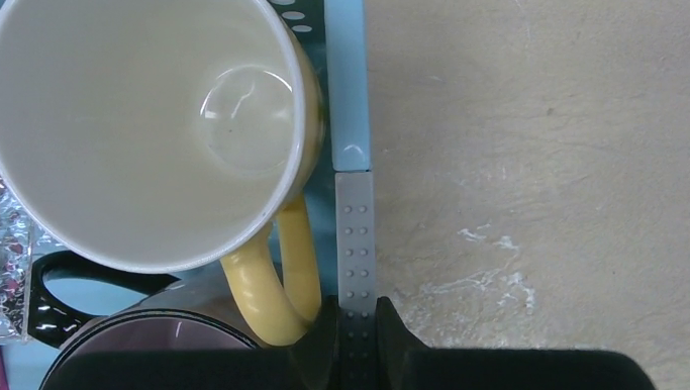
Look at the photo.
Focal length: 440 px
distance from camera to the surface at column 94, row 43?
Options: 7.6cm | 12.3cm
12.3cm
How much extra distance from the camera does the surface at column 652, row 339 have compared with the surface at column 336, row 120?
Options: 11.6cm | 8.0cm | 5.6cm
8.0cm
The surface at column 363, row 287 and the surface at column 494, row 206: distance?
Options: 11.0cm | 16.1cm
11.0cm
